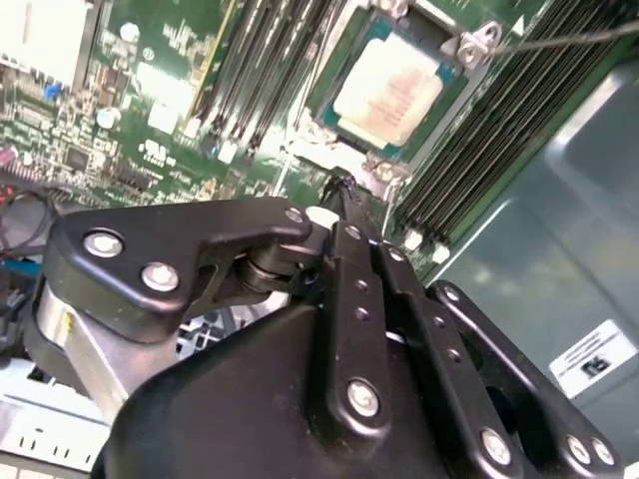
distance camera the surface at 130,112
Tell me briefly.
About 20.7 centimetres.
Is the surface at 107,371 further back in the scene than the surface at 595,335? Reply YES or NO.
NO
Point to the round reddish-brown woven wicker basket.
I can't see the round reddish-brown woven wicker basket here.
